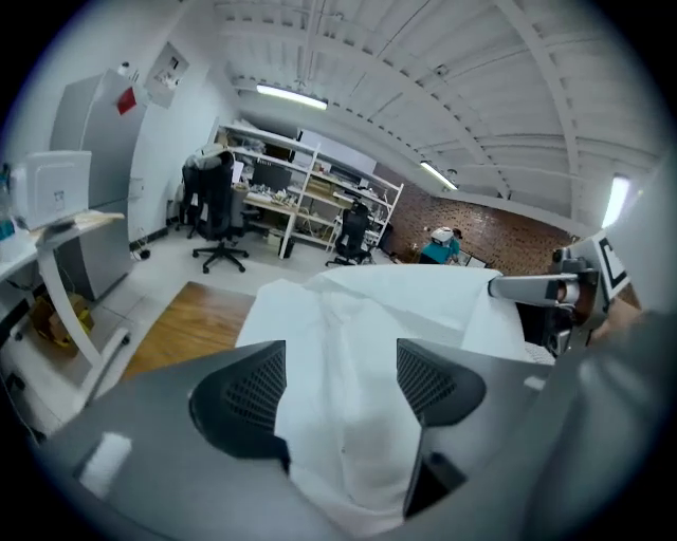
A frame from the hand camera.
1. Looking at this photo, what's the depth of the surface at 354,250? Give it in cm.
Roughly 195.1 centimeters
